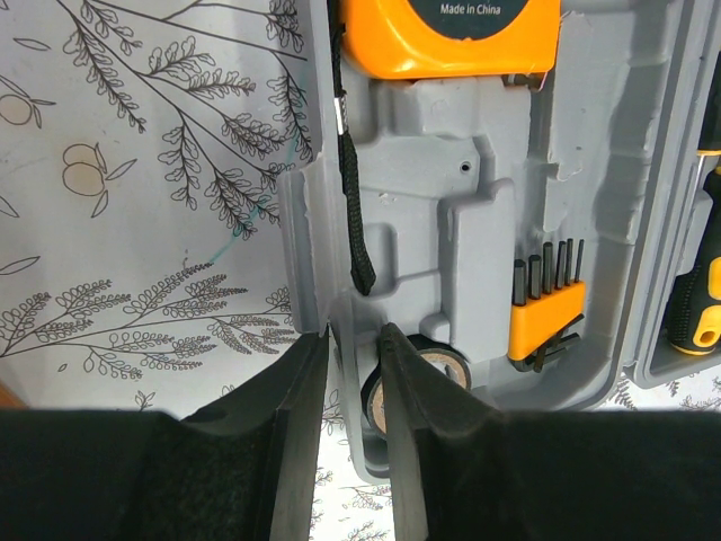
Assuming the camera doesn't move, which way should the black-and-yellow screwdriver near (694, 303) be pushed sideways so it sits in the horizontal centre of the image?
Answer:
left
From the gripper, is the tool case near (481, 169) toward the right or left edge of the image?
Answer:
right
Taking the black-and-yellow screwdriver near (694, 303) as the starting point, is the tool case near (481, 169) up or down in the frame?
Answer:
up
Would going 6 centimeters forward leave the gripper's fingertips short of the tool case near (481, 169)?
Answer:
no
